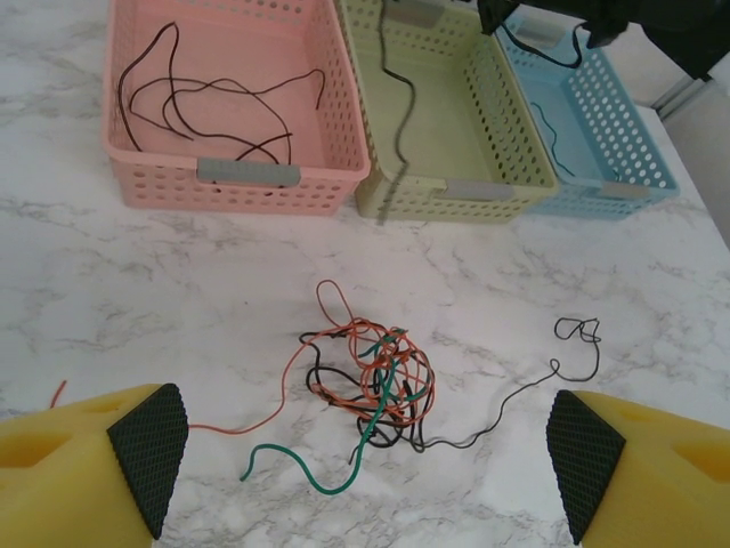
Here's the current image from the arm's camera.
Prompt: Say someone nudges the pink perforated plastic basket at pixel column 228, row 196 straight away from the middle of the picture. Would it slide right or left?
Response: Left

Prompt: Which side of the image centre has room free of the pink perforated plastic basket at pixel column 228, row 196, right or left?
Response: Right

